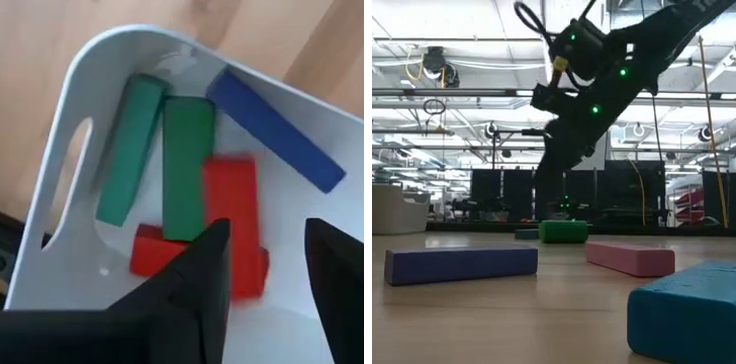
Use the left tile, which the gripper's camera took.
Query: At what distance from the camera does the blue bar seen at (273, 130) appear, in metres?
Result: Somewhere near 0.16 m.
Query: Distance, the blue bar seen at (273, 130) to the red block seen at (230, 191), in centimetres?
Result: Around 4 cm.
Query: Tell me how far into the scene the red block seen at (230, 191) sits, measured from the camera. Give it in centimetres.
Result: I'd say 18 cm.
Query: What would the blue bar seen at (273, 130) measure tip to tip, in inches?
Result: close to 3 in
